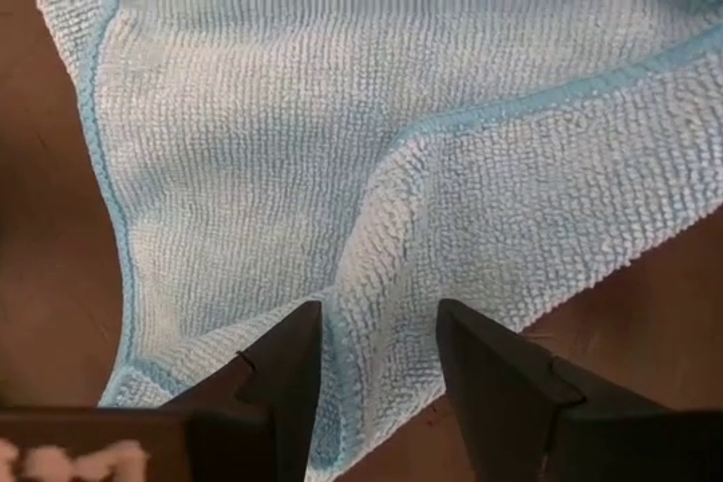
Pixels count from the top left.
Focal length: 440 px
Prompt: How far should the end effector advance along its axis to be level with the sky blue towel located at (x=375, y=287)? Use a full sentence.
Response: Depth-wise, along the approach, the sky blue towel located at (x=375, y=287) lies in front of the fingers by 5 mm.

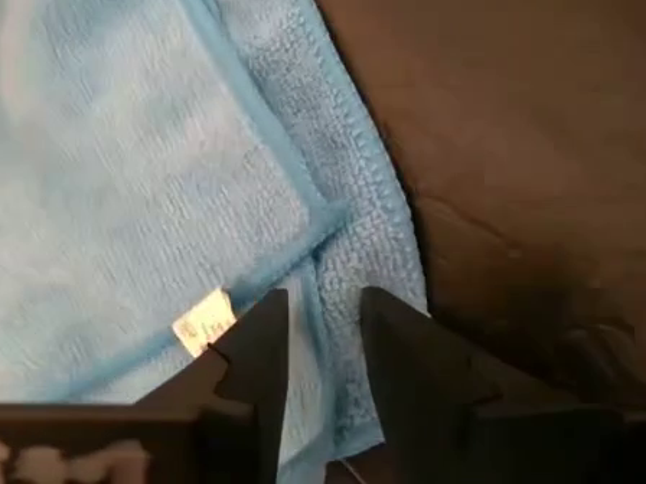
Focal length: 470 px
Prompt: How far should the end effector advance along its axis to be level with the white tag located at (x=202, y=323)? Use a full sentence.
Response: Depth-wise, along the approach, the white tag located at (x=202, y=323) lies in front of the fingers by 20 mm.

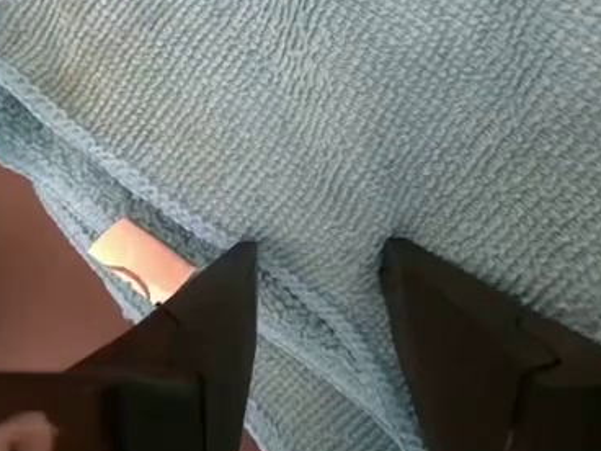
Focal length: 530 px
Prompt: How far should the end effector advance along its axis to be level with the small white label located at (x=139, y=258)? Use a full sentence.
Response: Depth-wise, along the approach, the small white label located at (x=139, y=258) lies in front of the fingers by 9 mm.

